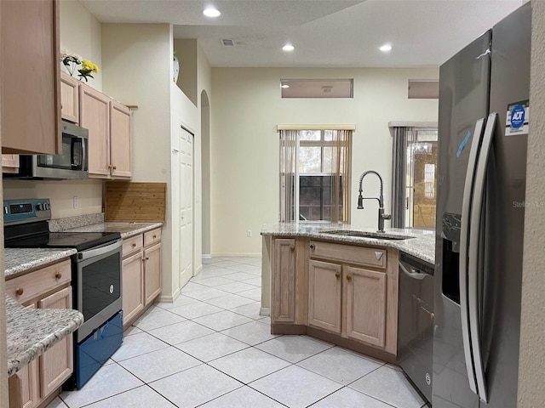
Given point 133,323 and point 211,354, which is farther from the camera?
point 133,323

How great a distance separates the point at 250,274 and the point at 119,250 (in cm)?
278

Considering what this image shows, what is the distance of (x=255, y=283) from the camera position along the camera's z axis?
193 inches

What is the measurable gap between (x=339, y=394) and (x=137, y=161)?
3.01 meters

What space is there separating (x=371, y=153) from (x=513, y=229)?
5575 millimetres

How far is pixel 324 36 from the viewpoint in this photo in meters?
5.05

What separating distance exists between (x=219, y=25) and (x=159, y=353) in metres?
3.55

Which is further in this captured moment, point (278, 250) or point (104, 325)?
point (278, 250)

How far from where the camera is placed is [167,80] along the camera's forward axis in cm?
395

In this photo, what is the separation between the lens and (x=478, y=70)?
4.28 feet

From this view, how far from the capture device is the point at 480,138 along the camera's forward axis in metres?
1.23

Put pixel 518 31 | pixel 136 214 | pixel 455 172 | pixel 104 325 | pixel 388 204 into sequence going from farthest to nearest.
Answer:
1. pixel 388 204
2. pixel 136 214
3. pixel 104 325
4. pixel 455 172
5. pixel 518 31

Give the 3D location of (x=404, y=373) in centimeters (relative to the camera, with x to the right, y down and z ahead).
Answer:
(88, 114, 251)

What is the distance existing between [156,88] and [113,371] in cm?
276

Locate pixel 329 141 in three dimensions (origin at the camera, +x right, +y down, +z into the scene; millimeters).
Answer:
(998, -1087, 6512)

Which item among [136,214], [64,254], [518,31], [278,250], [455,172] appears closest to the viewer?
[518,31]

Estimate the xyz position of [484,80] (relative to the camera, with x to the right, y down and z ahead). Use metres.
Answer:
(0.72, -0.42, 1.26)

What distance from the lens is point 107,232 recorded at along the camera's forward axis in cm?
296

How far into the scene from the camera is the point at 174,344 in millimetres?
2986

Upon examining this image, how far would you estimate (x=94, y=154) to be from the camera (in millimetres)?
3219

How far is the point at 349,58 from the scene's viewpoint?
5.96m

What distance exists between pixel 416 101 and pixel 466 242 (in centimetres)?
587

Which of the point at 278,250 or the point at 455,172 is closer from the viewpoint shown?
the point at 455,172
